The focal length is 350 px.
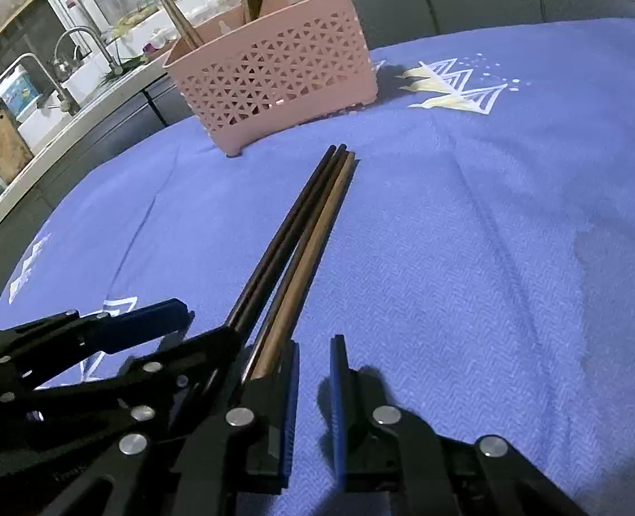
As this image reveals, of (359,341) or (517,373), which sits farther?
(359,341)

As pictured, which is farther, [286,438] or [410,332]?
[410,332]

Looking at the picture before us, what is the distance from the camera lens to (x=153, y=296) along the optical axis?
0.21 m

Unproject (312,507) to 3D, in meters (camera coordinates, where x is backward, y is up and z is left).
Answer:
(-0.103, -0.092, 0.002)

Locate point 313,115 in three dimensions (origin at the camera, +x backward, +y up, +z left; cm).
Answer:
(-27.8, 12.1, 0.4)

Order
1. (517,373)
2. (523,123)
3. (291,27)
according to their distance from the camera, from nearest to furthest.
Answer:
1. (517,373)
2. (523,123)
3. (291,27)

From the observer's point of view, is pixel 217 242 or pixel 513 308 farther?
pixel 217 242

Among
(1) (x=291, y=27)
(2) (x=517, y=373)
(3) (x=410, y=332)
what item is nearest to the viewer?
(2) (x=517, y=373)

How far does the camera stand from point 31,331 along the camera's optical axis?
131mm

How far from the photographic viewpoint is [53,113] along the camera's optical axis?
3.062 ft

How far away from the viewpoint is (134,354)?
187mm

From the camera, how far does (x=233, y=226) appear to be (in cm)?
22.9

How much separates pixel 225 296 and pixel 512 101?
0.24 metres

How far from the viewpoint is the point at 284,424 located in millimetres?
77

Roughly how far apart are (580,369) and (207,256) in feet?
0.70

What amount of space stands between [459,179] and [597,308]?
0.10m

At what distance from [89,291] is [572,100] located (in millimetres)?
422

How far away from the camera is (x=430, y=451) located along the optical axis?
0.06 meters

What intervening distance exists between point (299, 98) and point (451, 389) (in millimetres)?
244

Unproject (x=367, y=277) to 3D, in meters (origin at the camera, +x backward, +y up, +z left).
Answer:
(-0.161, -0.009, -0.023)

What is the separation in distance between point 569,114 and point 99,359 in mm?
366

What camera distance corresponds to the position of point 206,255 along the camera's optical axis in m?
0.22

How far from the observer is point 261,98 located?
0.859 feet
